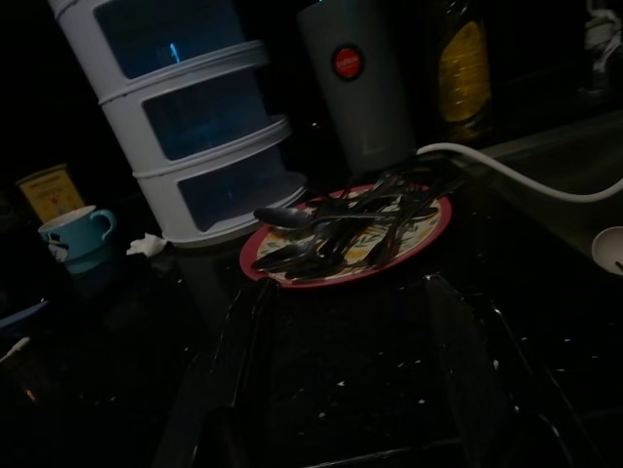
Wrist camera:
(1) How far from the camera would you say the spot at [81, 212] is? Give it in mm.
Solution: Maybe 604 mm.
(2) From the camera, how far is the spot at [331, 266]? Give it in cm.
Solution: 34.7 cm from the camera.
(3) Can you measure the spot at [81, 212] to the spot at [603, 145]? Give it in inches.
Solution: Around 30.9 in.
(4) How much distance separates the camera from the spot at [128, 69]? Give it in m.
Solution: Maybe 0.463 m.
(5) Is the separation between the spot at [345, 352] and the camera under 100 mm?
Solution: No
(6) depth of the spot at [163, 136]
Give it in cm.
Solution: That's 47.8 cm.
